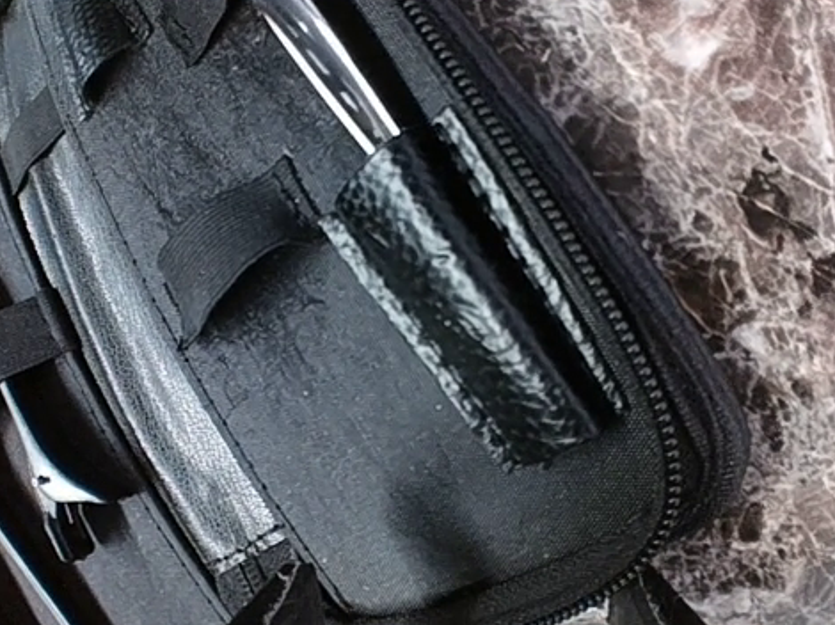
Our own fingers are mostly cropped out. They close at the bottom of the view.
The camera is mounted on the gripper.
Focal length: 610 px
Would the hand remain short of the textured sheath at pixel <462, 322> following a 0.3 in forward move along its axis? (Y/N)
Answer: Y.
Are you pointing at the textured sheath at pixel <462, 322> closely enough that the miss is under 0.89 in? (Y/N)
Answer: N.
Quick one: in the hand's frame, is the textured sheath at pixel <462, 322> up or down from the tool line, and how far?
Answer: 1.7 in up.
